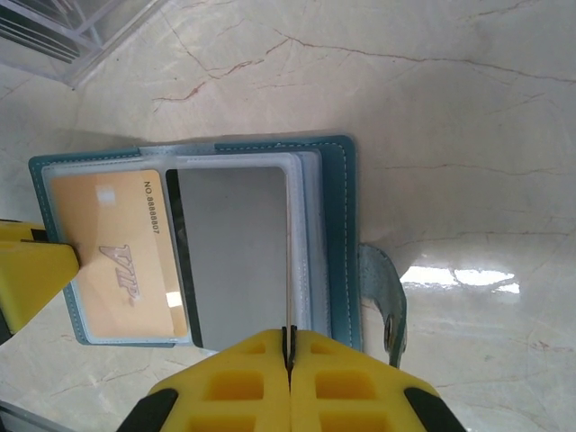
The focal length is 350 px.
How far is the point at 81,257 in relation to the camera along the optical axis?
17.5 centimetres

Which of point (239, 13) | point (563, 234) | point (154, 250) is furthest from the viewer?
point (154, 250)

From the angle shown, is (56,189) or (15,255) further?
(56,189)

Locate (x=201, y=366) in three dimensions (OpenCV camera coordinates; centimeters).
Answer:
(-1.7, 3.0, 7.1)

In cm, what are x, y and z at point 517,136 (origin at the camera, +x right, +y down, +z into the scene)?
(6.8, -2.4, 10.3)

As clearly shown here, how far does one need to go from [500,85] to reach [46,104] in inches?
8.18

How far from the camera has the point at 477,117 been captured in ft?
0.347

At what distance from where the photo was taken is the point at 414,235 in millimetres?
124

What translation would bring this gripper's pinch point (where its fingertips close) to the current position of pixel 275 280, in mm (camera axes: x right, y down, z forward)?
(-5, -10, 48)

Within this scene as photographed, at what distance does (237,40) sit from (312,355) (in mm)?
113

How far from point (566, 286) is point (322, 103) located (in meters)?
0.097

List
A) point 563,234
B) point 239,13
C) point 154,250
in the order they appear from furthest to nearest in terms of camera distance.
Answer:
point 154,250, point 239,13, point 563,234

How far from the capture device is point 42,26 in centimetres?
13.1

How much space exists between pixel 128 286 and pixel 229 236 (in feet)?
0.221

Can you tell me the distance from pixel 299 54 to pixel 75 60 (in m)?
0.116

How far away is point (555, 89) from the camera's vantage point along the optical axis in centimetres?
9.6

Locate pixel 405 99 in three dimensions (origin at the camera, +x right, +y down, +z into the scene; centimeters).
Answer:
(3.9, -3.8, 11.3)

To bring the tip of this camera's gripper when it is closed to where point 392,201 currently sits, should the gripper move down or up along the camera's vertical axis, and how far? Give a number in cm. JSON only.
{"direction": "up", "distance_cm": 4.1}

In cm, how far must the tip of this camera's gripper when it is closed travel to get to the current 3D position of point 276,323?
5.5

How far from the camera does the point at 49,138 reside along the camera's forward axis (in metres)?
0.193

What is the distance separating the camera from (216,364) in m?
0.072

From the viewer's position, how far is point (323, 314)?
0.137m

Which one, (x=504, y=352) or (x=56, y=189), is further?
(x=56, y=189)

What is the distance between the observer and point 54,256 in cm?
16.0

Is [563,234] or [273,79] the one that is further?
[273,79]

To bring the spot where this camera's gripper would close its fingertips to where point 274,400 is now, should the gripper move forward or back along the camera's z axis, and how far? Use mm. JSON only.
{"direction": "back", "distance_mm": 34}

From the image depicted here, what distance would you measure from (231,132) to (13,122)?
14.8cm
